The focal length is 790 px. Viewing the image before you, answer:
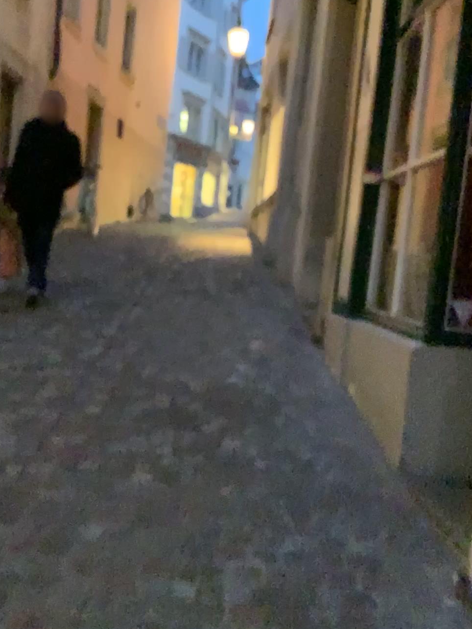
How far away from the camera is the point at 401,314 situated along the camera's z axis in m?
3.85

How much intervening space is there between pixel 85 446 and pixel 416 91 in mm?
2526

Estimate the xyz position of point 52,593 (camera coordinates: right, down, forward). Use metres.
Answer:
(-0.52, 0.78, 2.21)

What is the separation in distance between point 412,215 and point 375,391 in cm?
111

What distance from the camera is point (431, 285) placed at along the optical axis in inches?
141

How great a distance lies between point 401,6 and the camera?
4.21m

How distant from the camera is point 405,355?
349 cm

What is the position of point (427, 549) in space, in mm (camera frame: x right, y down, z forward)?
(621, 766, 2633)

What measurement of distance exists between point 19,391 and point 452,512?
2.21m

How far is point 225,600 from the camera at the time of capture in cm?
224

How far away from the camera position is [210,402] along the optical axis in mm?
4045

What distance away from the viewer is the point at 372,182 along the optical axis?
4.45m

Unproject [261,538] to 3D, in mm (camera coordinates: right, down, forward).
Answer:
(85, 743, 2645)

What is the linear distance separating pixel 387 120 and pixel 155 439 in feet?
7.17

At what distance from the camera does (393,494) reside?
3101 mm

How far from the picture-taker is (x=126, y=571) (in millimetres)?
2364
